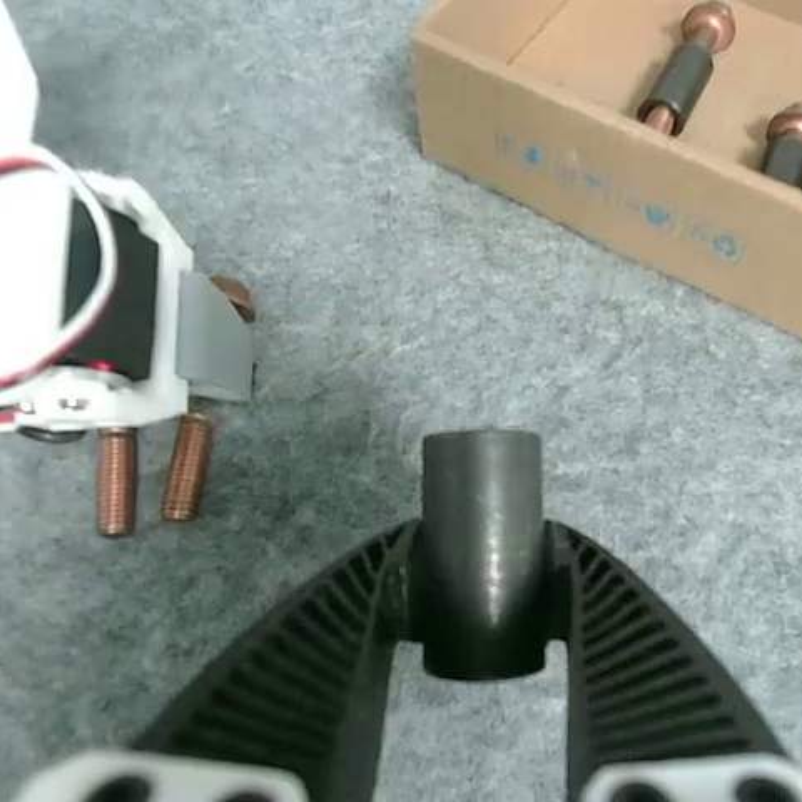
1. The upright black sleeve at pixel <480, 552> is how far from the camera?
Roughly 11.0 cm
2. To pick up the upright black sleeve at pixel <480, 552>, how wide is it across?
Roughly 2.0 cm
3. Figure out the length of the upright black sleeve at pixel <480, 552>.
Roughly 3.6 cm
